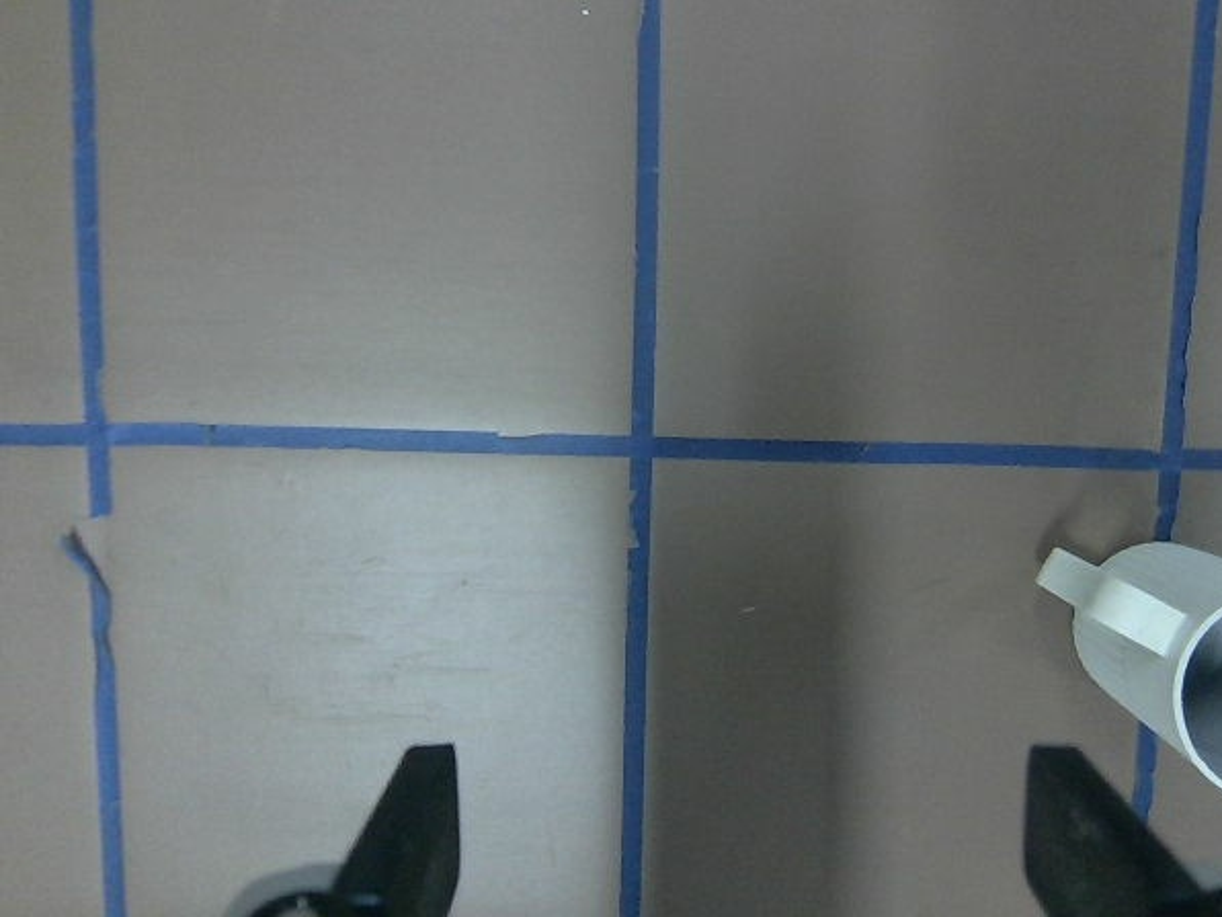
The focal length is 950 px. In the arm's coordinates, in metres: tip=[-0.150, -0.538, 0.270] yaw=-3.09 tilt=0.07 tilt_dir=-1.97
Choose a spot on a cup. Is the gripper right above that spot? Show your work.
Cup: pixel (1214, 702)
Where the gripper would land: (675, 527)
Offset right in the picture ≈ 0.237 m
Offset up in the picture ≈ -0.080 m
Picture right, in the arm's axes = (cos(yaw), sin(yaw)) = (cos(-3.09), sin(-3.09)) = (-0.999, -0.052)
Picture up, in the arm's axes = (-sin(yaw), cos(yaw)) = (0.052, -0.999)
Move = offset right × picture right + offset up × picture up = 0.237 × (-0.999, -0.052) + (-0.080) × (0.052, -0.999) = (-0.241, 0.068) m
Target = tip + move = (-0.150, -0.538) + (-0.241, 0.068) = (-0.391, -0.470) m
Length of the move = √((-0.241)² + 0.068²) = 0.250 m
Lined up (within 0.02 m)? 0.250 ≥ 0.02, so no
